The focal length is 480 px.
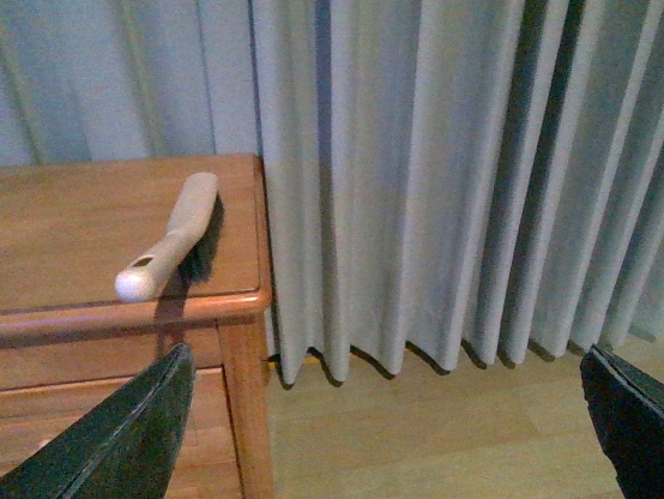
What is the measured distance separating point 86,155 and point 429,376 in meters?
0.78

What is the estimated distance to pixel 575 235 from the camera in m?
0.93

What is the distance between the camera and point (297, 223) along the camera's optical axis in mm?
865

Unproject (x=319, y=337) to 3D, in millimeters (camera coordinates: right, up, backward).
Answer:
(-26, -190, -1028)

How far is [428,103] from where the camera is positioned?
2.475ft

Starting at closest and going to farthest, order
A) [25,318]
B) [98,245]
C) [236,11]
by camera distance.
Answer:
1. [25,318]
2. [98,245]
3. [236,11]

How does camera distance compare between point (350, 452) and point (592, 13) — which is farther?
point (350, 452)

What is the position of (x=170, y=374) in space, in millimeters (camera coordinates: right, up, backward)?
(-30, -23, -89)

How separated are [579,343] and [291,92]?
2.849 feet

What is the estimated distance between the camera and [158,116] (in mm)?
766

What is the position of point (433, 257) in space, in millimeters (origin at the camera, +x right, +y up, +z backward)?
(203, -15, -948)

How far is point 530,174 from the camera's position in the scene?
86.1cm

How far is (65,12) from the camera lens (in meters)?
0.65

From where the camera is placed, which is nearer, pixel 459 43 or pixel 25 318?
pixel 25 318

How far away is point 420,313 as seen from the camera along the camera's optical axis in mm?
1020

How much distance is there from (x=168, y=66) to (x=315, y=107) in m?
0.23

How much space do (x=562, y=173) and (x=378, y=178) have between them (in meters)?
0.33

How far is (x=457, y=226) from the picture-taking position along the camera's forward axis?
0.89 m

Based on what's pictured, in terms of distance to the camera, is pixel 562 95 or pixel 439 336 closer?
pixel 562 95

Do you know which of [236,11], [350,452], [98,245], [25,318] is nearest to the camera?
[25,318]

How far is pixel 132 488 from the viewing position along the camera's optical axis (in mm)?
78

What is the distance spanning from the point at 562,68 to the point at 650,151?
24.7cm

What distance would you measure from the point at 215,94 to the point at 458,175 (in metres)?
0.43
